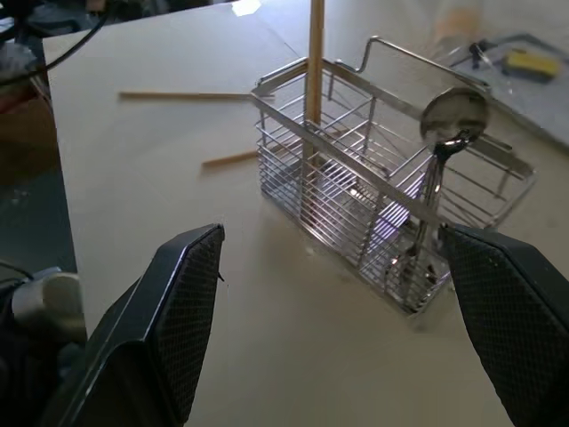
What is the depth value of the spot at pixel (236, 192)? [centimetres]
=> Roughly 40.5 centimetres
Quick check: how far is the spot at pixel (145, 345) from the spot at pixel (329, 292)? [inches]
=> Roughly 11.2 inches
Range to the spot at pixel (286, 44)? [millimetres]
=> Roughly 616 millimetres
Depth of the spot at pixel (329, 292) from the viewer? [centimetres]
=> Roughly 32.6 centimetres
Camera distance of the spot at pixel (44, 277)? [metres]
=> Roughly 0.439 metres
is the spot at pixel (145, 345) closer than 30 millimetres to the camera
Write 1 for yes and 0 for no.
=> 0
